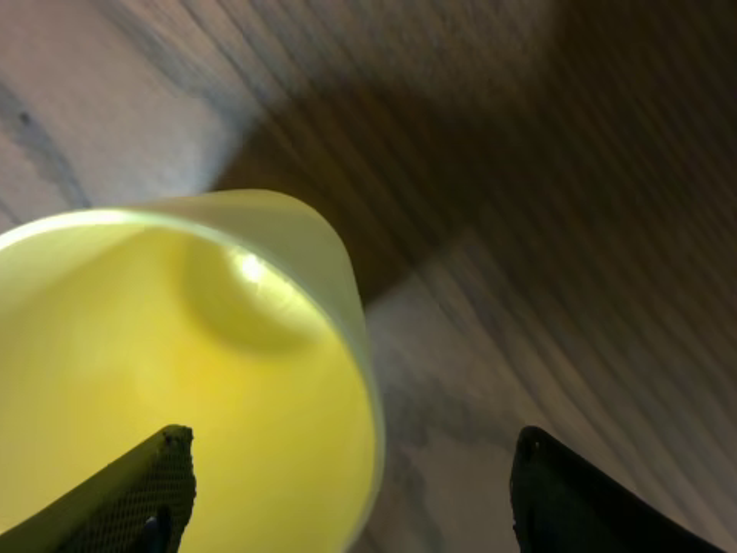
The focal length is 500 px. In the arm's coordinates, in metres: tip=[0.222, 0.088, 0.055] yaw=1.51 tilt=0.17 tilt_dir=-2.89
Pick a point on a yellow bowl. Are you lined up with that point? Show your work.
Yellow bowl: pixel (131, 320)
Spot straight below the gripper: (352, 323)
Gap right in the image ≈ -0.061 m
Gap up in the image ≈ 0.009 m
Image right, in the arm's axes = (cos(yaw), sin(yaw)) = (cos(1.51), sin(1.51)) = (0.061, 0.998)
Image up, in the arm's axes = (-sin(yaw), cos(yaw)) = (-0.998, 0.061)
Move = gap right * image right + gap up * image up = -0.061 * (0.061, 0.998) + 0.009 * (-0.998, 0.061) = (-0.013, -0.060) m
New position = tip + move = (0.222, 0.088) + (-0.013, -0.060) = (0.209, 0.028) m
Length of the move = sqrt((-0.013)^2 + (-0.060)^2) = 0.061 m
Lined up (within 0.02 m)? 0.061 >= 0.02, so no
